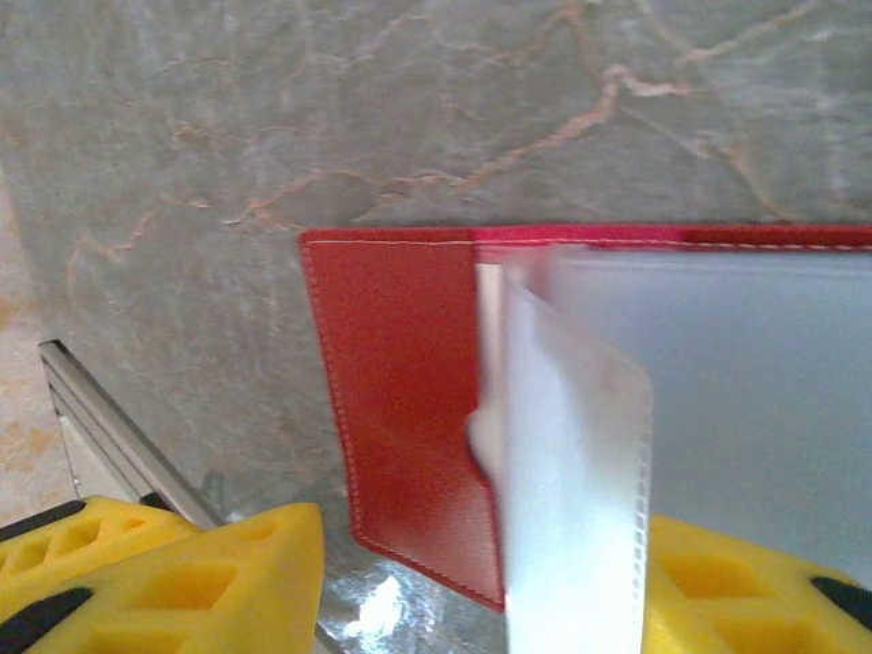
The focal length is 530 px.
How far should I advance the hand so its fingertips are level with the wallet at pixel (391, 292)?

About 56 millimetres.

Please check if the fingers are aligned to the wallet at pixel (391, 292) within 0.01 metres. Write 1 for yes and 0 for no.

0

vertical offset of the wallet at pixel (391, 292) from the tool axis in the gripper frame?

Up 20 millimetres.

